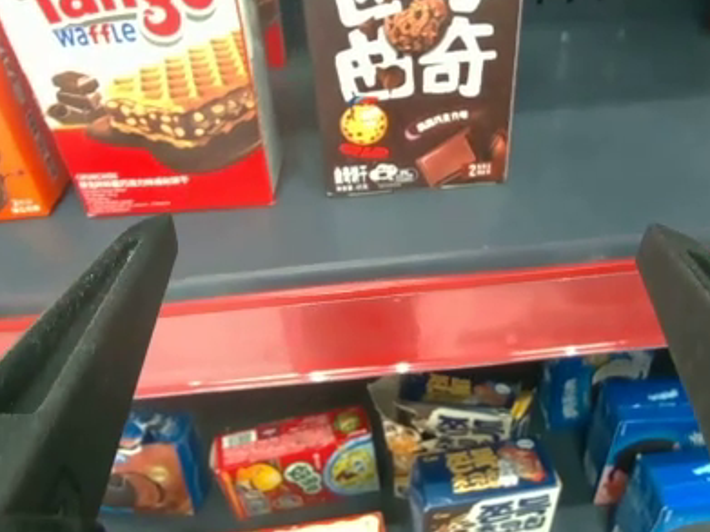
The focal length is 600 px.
Question: Range to the cookie box near (x=404, y=57)? Don't guess: give 'none' if it isn't shown.
Answer: 26.0 cm

Question: Point to the Tango box. Don't guess: give 'none' if it isn't shown.
Answer: (x=151, y=68)

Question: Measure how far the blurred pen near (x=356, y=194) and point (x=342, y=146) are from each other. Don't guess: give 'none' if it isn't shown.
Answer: none

